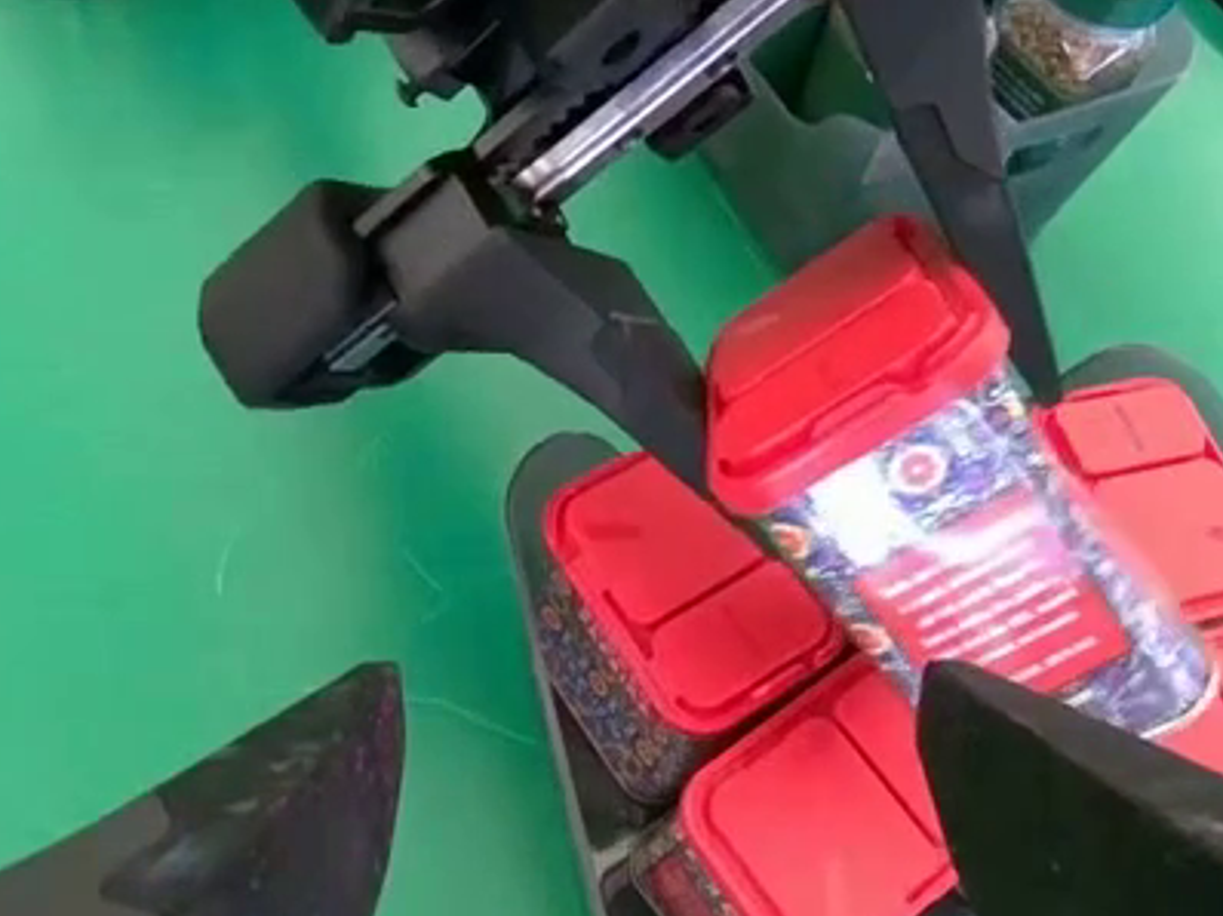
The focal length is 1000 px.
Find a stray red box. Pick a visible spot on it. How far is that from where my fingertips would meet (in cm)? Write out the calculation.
Where the fingertips would meet: at (689, 708), depth: about 10.9 cm
Stray red box: at (689, 631), depth: about 21.9 cm
Ahead = object depth - fingertip depth = 21.9 - 10.9 = 11.0 cm
Right of the fingertips: about 1.1 cm
Down from the fingertips: about 0.2 cm
Distance = sqrt(ahead^2 + right^2 + down^2) = sqrt(11.0^2 + 1.1^2 + 0.2^2) = 11.1 cm
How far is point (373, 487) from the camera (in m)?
0.32
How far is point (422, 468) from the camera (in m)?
0.33
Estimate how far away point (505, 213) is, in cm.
17.7
